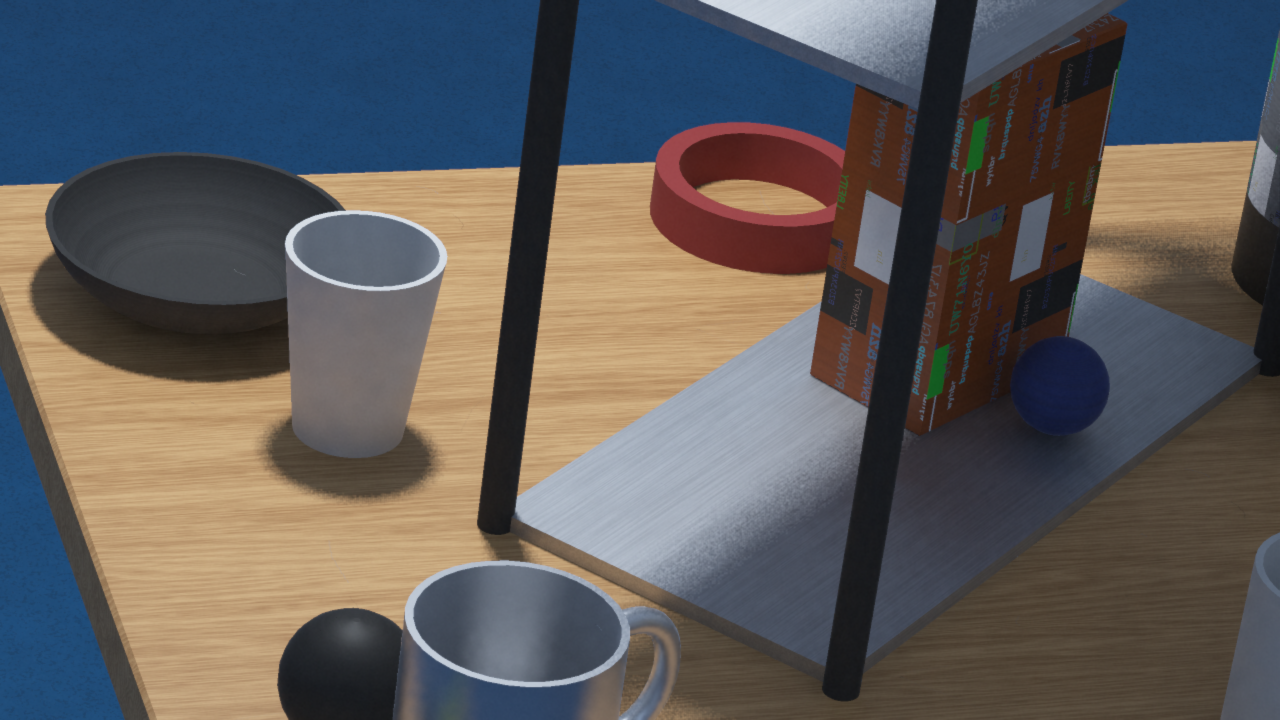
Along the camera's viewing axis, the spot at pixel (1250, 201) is 219 cm out.
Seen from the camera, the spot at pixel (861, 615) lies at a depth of 186 cm.
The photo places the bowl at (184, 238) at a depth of 212 cm.
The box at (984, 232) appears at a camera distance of 201 cm.
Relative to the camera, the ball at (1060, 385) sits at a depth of 203 cm.
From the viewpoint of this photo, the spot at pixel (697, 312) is 213 cm away.
